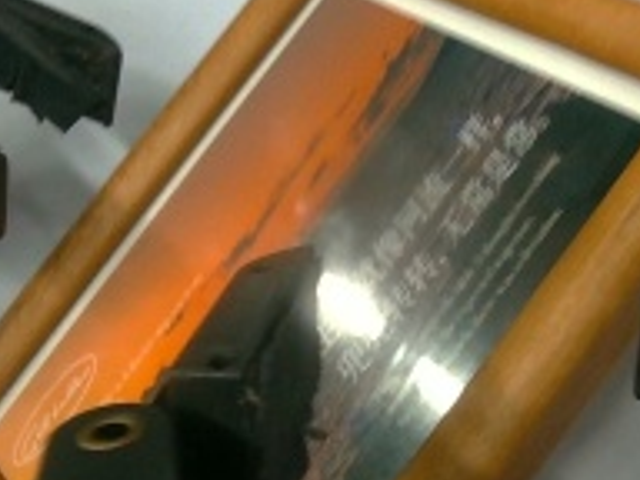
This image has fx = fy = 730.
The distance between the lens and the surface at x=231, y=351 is 2.9 in.
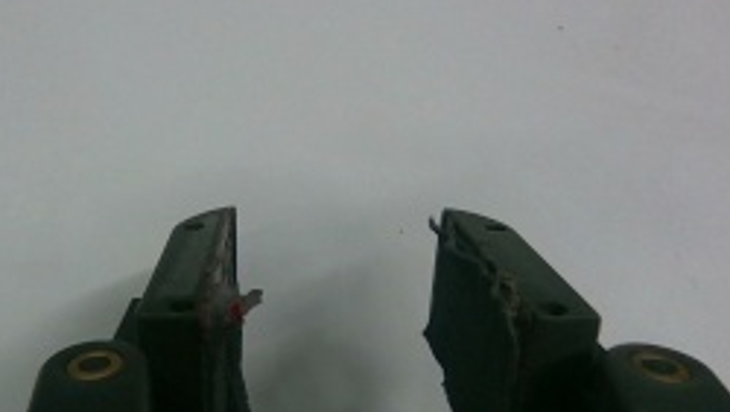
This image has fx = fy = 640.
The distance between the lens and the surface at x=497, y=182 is 6.0 in.
